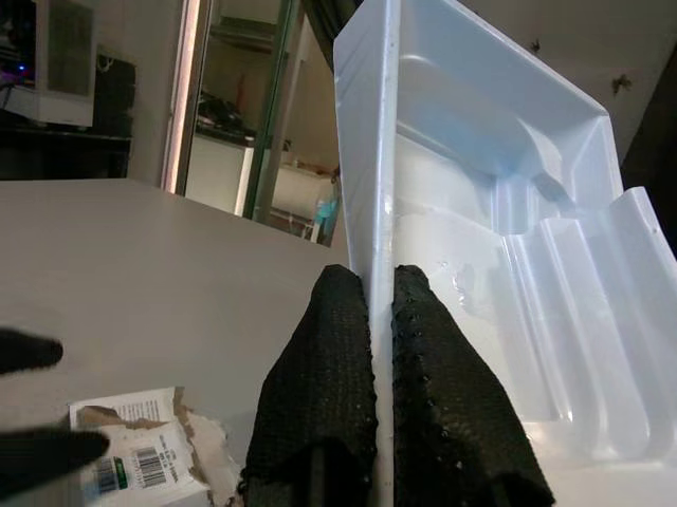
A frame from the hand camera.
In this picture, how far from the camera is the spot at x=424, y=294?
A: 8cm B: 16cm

A: 8cm

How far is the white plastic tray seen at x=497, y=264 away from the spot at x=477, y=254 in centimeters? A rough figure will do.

1cm

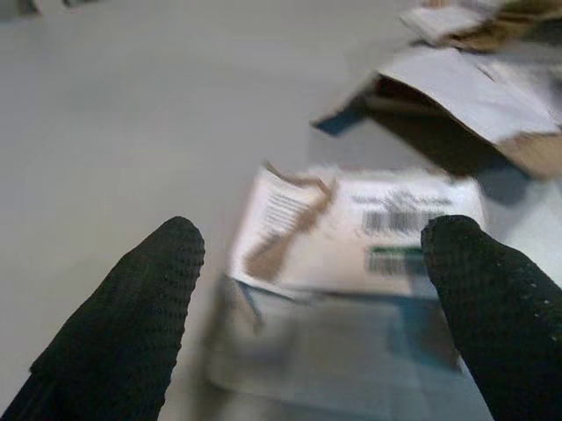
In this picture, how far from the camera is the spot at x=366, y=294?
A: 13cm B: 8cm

A: 13cm

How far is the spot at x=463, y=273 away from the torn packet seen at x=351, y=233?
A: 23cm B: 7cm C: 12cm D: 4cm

B: 7cm

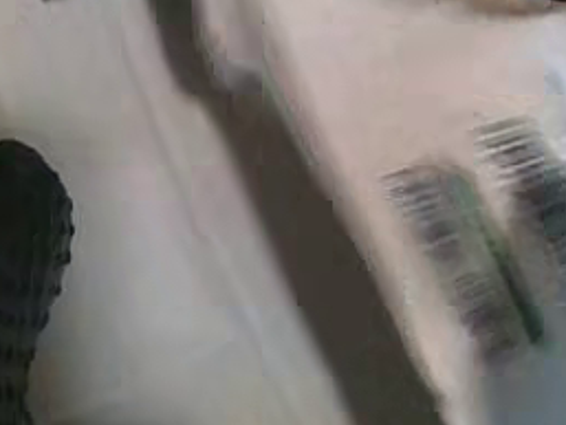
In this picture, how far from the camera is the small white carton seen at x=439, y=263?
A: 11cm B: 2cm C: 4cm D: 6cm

A: 11cm

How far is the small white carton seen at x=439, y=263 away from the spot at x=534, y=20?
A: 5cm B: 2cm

A: 5cm

